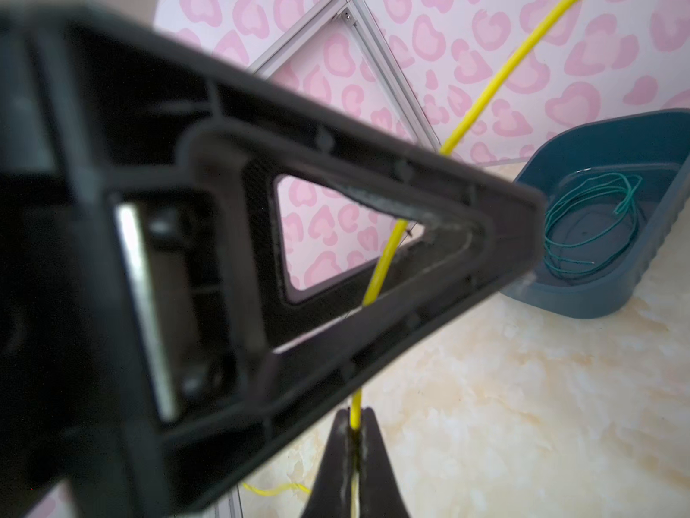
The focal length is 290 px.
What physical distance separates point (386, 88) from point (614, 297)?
54.6cm

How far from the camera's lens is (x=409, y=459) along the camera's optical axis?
0.321 m

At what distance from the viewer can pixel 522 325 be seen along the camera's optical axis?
0.332m

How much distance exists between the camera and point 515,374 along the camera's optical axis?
11.95 inches

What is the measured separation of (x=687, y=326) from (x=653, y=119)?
0.222 meters

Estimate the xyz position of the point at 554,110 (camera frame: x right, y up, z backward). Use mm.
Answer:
(335, 222, -455)

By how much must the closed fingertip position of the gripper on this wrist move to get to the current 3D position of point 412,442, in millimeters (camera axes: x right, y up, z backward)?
(76, -147, -237)

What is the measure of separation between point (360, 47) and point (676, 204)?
554 millimetres

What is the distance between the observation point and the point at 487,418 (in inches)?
11.61

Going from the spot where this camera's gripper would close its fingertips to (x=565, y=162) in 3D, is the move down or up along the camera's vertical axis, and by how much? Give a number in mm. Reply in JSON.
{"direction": "up", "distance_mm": 179}

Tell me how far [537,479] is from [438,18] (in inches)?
23.57

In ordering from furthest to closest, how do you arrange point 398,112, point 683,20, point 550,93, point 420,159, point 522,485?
point 398,112
point 550,93
point 683,20
point 522,485
point 420,159

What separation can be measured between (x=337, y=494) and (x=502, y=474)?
11.02 inches

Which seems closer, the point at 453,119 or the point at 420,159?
the point at 420,159

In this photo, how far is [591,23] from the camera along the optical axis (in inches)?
13.95

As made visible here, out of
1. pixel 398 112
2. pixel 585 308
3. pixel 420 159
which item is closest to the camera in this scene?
pixel 420 159

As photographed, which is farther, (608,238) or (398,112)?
(398,112)

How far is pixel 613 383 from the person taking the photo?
247 mm

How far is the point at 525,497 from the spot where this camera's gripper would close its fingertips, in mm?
250

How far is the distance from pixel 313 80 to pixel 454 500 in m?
0.633

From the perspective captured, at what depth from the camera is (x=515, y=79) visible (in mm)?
462

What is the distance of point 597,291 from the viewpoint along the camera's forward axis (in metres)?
0.247

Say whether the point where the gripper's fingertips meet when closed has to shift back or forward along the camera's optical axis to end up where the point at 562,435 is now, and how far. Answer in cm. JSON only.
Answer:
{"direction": "forward", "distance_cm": 15.4}

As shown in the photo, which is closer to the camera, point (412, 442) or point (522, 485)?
point (522, 485)

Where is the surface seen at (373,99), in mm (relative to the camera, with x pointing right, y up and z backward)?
(63, 319, -622)

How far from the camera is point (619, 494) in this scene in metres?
0.206

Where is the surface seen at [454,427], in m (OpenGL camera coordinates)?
(0.120, -0.171, -0.311)
